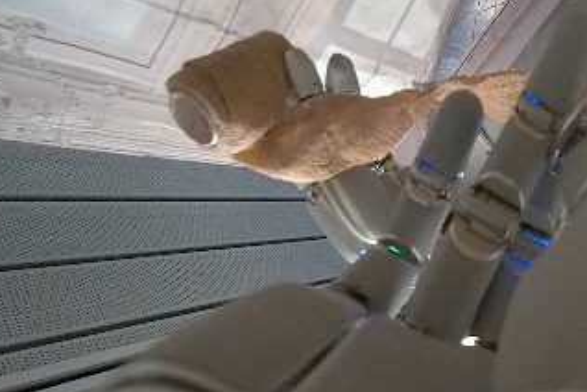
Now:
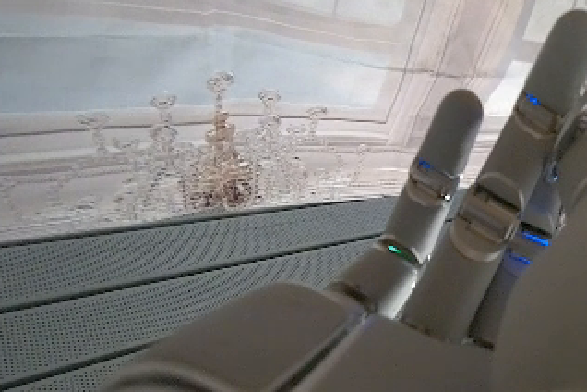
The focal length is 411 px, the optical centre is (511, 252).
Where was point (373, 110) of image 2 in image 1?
[126, 46]
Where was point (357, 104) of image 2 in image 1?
[97, 32]
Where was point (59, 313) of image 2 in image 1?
out of view
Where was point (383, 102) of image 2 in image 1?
[142, 41]
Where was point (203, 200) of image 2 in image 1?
out of view
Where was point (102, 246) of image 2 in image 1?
out of view
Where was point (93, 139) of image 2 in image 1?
out of view
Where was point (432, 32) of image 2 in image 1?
out of view
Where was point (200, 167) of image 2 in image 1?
out of view
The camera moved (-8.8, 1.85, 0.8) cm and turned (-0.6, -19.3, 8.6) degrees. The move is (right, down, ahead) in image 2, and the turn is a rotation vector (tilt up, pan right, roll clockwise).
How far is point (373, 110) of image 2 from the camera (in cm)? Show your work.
Same point in image 1: (126, 46)
Lens distortion: small, but non-square pixels can throw off triangulation
Depth by eye ≈ 56.4 cm
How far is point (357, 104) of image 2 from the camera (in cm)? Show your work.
Same point in image 1: (97, 32)
Lens distortion: small, but non-square pixels can throw off triangulation
Depth by eye ≈ 54.2 cm
